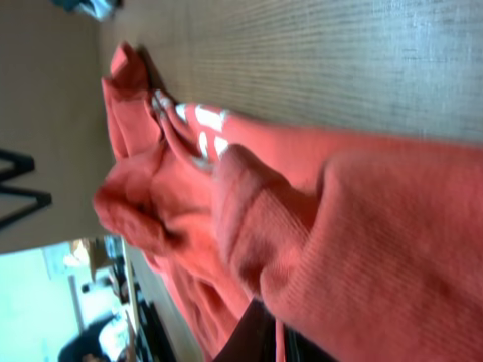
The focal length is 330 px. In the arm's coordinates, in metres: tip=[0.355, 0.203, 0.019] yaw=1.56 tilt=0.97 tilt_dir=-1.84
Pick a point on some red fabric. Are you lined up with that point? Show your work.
Red fabric: pixel (417, 246)
Going straight down, the gripper lands at: (358, 271)
Error right in the image ≈ 0.034 m
Error up in the image ≈ 0.026 m
Image right, in the arm's axes = (cos(yaw), sin(yaw)) = (cos(1.56), sin(1.56)) = (0.011, 1.000)
Image up, in the arm's axes = (-sin(yaw), cos(yaw)) = (-1.000, 0.011)
Move = error right · image right + error up · image up = 0.034 · (0.011, 1.000) + 0.026 · (-1.000, 0.011) = (-0.026, 0.034) m
Target = tip + move = (0.355, 0.203) + (-0.026, 0.034) = (0.329, 0.237) m
Length of the move = √((-0.026)² + 0.034²) = 0.043 m
Lined up (within 0.02 m)? 0.043 ≥ 0.02, so no
